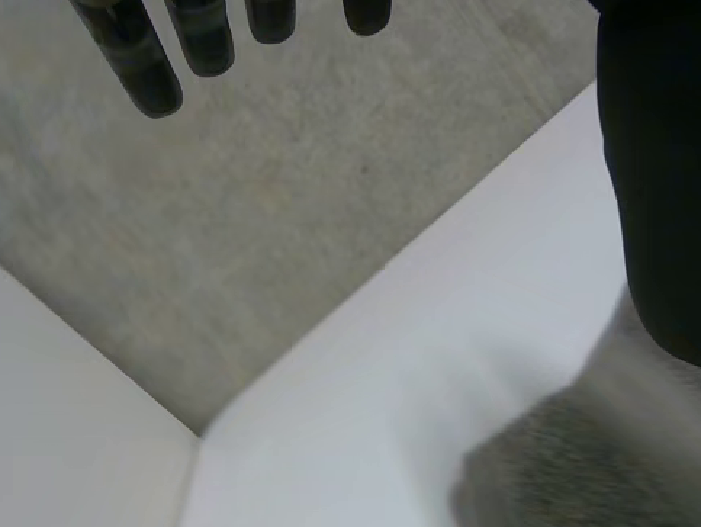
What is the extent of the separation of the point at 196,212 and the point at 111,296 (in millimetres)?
135

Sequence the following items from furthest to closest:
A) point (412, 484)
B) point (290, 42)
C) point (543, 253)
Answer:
point (290, 42)
point (543, 253)
point (412, 484)

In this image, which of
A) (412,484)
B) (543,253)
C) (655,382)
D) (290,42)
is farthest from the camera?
(290,42)

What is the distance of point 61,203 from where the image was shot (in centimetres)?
61.8

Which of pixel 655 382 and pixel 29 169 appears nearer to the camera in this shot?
pixel 655 382

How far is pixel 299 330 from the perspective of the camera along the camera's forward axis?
2.223 feet

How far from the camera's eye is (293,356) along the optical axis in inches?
25.72

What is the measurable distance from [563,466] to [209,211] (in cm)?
47.7

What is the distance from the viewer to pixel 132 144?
2.001 feet

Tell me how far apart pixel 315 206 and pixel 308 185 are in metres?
0.03

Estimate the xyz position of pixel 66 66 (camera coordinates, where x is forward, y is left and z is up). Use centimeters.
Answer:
(58.5, 28.6, 20.0)

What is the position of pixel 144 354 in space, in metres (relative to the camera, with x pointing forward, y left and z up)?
(0.667, 0.235, -0.104)

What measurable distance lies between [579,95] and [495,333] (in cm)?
38.7

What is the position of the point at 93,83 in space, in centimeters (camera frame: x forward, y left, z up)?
(59.1, 26.2, 18.4)

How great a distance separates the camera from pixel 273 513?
0.42 metres

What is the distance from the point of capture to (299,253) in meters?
0.66

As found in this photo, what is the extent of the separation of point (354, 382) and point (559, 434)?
0.763 ft

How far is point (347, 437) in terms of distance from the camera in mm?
425

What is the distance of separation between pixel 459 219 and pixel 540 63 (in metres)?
0.21

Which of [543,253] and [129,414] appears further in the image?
[129,414]

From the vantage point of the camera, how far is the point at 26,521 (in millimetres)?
418

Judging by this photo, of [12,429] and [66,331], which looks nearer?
[12,429]

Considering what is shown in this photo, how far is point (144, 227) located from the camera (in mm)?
632
